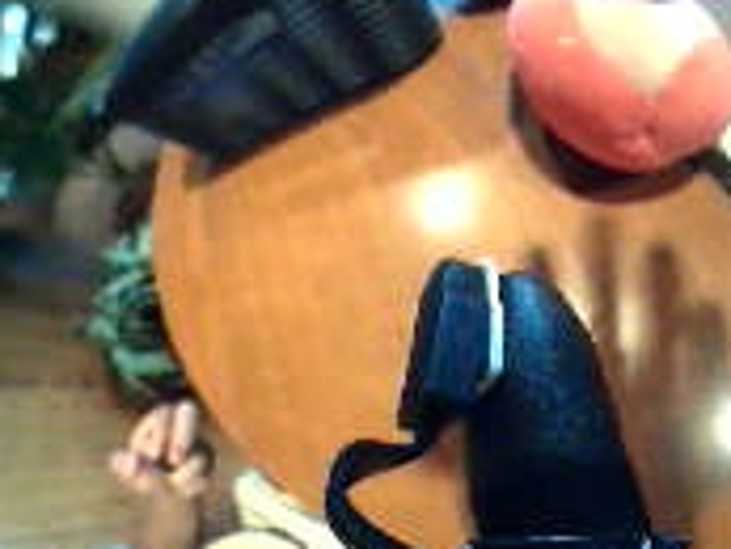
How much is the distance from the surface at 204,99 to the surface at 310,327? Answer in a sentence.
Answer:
The 3D distance between the surface at 204,99 and the surface at 310,327 comes to 19.4 centimetres.
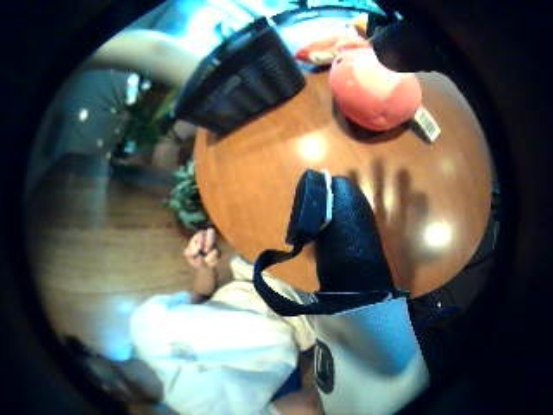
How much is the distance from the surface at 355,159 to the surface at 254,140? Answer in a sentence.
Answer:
The 3D distance between the surface at 355,159 and the surface at 254,140 comes to 18.4 centimetres.
